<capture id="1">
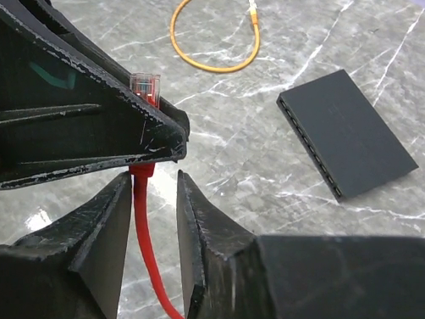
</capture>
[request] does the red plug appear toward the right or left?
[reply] left
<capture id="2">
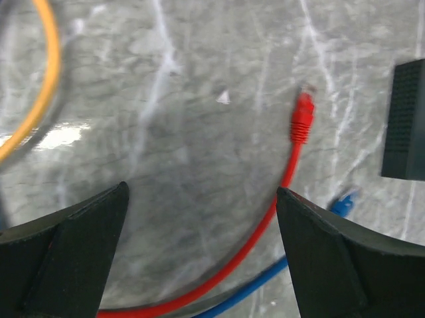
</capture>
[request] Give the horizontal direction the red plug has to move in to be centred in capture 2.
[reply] left
